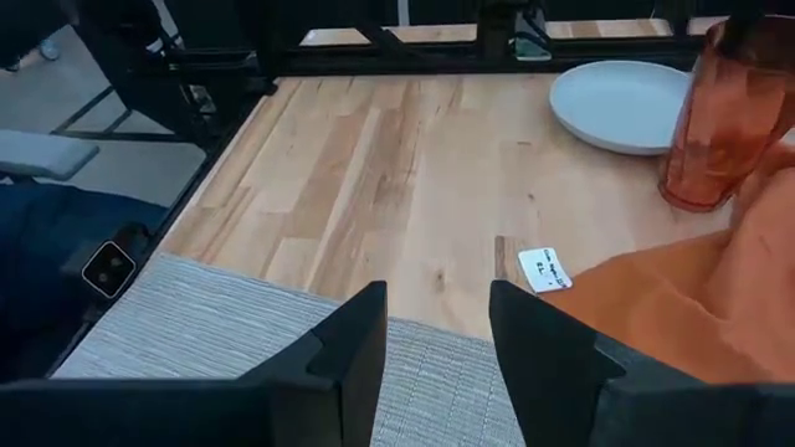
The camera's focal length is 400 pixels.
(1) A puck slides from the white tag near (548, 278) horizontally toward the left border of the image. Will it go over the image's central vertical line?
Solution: yes
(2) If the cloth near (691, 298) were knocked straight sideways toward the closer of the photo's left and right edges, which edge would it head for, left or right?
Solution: right
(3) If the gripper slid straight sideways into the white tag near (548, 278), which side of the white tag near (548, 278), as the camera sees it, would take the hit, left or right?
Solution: left
